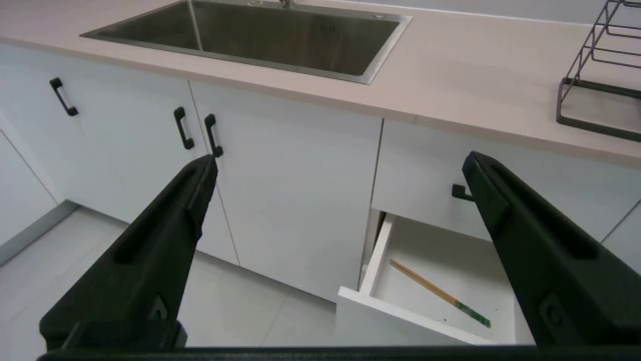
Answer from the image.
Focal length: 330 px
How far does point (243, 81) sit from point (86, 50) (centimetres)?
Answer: 39.0 centimetres
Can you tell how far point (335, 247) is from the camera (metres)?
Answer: 0.780 metres
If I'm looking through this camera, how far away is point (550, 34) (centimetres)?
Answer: 75.8 centimetres
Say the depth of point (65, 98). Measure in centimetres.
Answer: 81.4 centimetres
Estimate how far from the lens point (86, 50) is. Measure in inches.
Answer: 26.7 inches
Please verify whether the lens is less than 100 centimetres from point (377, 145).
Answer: Yes
